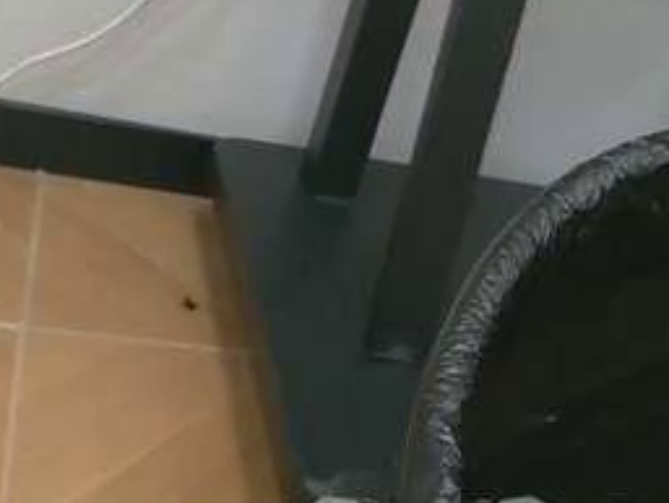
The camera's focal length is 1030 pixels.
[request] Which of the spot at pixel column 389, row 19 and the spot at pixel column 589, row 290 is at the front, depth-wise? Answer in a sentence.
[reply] Between the spot at pixel column 389, row 19 and the spot at pixel column 589, row 290, the lens is nearest to the spot at pixel column 589, row 290.
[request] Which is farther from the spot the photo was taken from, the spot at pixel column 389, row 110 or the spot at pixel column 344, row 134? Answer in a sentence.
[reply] From the camera's viewpoint, the farther of the spot at pixel column 389, row 110 and the spot at pixel column 344, row 134 is the spot at pixel column 389, row 110.
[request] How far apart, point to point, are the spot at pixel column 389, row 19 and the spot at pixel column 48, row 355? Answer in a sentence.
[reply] In the real scene, the spot at pixel column 389, row 19 and the spot at pixel column 48, row 355 are separated by 34.4 centimetres, point to point.
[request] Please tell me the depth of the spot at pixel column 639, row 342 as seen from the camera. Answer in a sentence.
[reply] Measured from the camera, the spot at pixel column 639, row 342 is 26.2 centimetres away.
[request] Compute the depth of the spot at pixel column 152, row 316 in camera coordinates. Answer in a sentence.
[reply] The camera depth at the spot at pixel column 152, row 316 is 78.8 centimetres.
